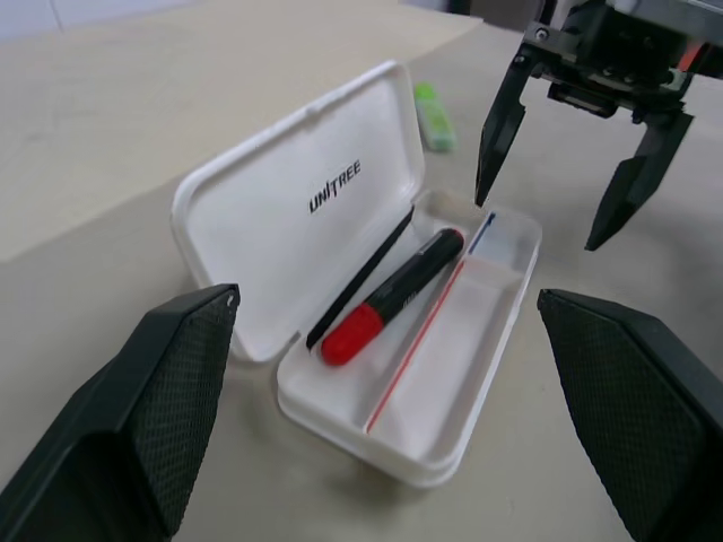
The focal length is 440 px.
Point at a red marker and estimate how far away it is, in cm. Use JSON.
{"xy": [391, 296], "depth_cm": 19.2}
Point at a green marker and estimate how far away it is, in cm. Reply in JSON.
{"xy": [434, 114], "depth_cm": 36.3}
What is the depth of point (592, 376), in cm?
7.9
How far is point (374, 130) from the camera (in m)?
0.217
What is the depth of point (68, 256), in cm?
23.4
